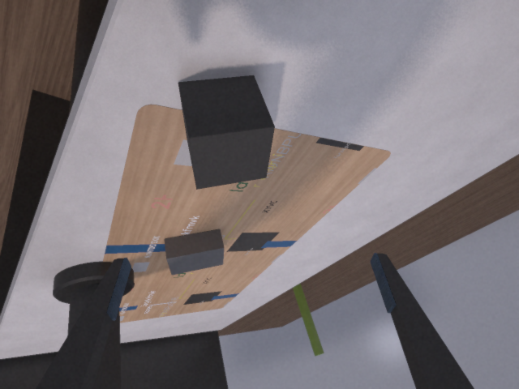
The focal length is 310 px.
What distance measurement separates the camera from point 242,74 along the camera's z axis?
207mm

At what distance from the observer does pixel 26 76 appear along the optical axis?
37.66 inches

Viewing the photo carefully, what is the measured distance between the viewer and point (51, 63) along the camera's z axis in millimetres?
945

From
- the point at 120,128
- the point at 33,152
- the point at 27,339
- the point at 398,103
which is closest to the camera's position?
the point at 120,128

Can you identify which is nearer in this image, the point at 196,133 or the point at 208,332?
the point at 196,133

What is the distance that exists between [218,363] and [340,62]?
0.858 metres

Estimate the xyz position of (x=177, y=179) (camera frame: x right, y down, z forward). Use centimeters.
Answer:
(-7.3, -1.3, 27.8)

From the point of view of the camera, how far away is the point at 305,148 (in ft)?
0.953

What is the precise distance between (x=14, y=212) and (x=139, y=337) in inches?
17.11

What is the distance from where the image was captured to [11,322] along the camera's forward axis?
1.457 feet

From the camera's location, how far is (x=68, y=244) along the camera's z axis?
320 millimetres

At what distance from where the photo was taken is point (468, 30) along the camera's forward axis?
0.741 ft

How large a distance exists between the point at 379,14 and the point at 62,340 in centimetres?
70.1

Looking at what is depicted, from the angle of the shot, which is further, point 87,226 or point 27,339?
point 27,339

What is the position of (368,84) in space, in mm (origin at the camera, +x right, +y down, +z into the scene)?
(86, -87, 245)

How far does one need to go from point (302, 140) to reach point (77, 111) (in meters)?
0.175

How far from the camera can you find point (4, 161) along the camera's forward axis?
1196 mm
